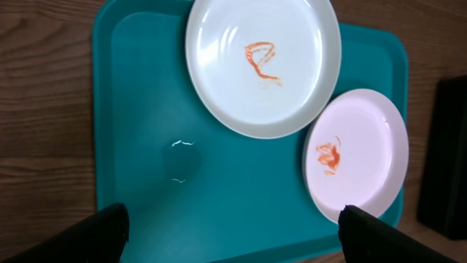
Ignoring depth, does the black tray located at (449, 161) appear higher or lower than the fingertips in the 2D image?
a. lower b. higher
b
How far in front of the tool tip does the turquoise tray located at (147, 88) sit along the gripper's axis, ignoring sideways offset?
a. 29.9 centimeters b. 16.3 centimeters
b
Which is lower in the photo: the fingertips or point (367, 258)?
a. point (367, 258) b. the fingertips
a
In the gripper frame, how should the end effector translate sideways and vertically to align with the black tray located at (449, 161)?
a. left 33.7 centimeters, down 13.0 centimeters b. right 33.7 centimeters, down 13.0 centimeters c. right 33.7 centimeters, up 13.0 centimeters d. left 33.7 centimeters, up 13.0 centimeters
b
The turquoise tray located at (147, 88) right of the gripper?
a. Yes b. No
b
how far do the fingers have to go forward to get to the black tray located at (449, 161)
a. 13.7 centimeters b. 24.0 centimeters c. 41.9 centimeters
b
